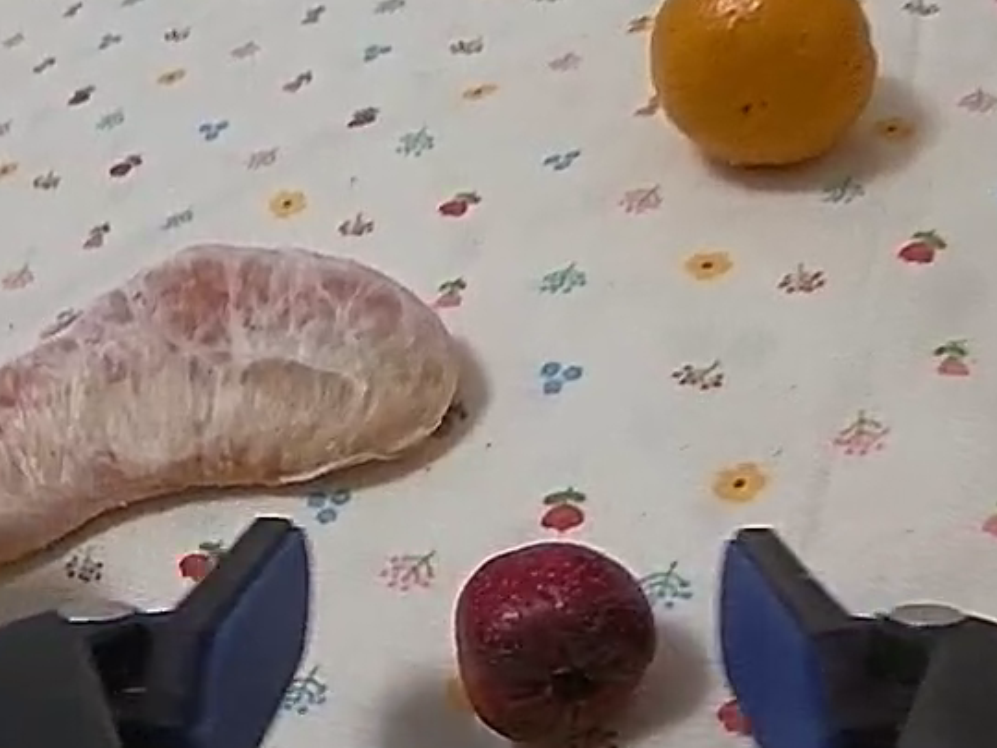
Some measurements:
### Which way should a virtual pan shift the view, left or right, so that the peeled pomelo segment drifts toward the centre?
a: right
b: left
b

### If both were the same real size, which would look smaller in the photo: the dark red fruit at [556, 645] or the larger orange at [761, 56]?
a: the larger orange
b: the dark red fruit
a

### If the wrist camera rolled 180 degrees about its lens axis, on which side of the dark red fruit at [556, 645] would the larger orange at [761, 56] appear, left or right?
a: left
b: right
a

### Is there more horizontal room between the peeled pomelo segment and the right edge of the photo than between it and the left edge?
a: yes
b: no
a

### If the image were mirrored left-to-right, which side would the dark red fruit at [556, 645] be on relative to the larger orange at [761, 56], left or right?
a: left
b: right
b

